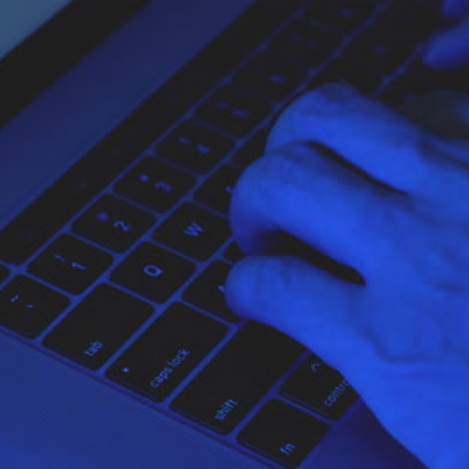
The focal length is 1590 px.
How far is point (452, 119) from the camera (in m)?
0.500
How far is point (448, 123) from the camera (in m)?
0.500
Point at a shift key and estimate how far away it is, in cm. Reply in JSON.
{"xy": [238, 377], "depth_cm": 47.2}
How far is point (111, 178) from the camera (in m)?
0.522
